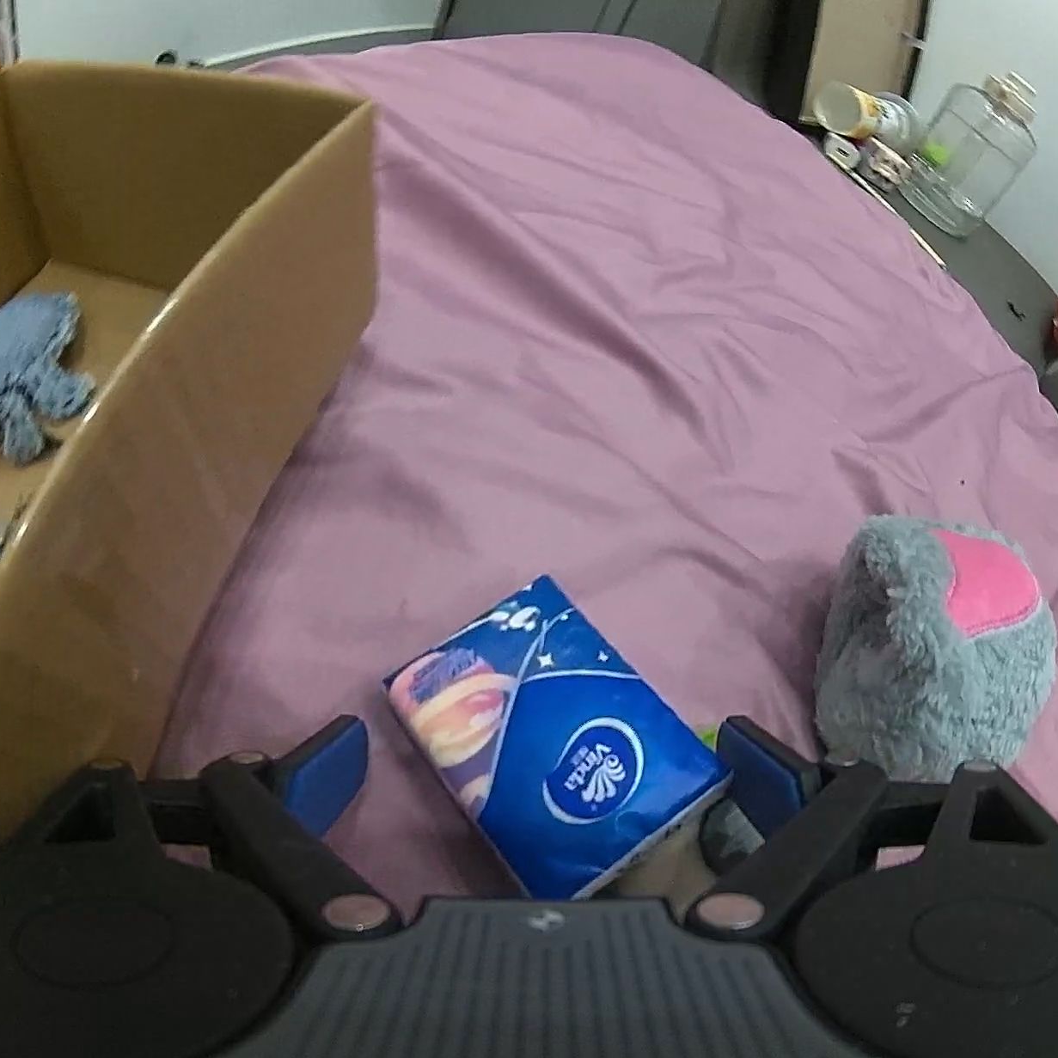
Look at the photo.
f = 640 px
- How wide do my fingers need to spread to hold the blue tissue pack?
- 4.9 centimeters
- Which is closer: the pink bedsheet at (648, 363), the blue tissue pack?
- the blue tissue pack
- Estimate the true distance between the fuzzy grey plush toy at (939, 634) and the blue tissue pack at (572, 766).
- 9.5 centimeters
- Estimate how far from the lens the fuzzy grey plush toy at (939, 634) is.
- 13.6 centimeters
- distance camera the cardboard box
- 15.0 centimeters
